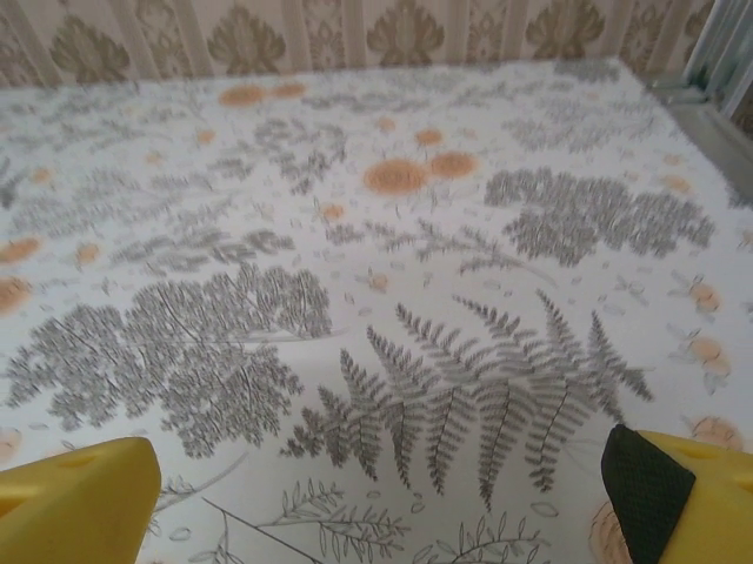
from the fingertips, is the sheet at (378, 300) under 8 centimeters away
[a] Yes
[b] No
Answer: b
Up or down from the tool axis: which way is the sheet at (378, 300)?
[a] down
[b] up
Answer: a
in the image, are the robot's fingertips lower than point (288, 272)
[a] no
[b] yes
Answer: b
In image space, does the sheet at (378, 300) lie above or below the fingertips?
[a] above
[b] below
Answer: a
